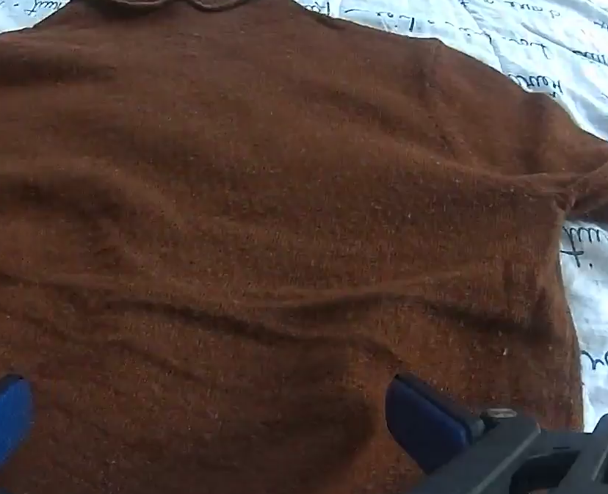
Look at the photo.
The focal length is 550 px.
| pixel (408, 124) z distance from camera | 28.0 cm |
| nearer to lens (pixel (453, 199) / pixel (66, 109)) | Pixel (453, 199) |
| pixel (498, 8) farther than pixel (271, 462) by | 25.0 cm |
